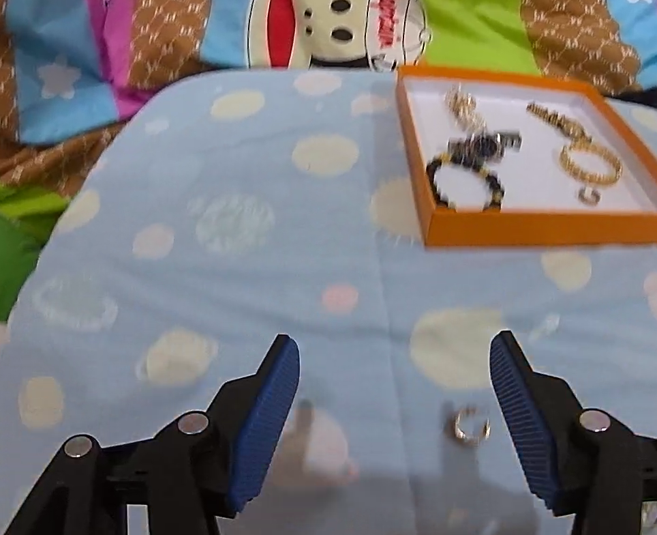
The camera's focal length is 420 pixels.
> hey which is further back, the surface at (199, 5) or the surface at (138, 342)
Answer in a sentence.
The surface at (199, 5) is deeper.
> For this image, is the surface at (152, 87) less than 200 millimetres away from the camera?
No.
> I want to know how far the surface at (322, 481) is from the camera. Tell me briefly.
Approximately 165 millimetres.
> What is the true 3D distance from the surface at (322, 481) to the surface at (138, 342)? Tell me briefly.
About 120 millimetres apart.
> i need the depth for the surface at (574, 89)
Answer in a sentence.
I'd estimate 346 millimetres.
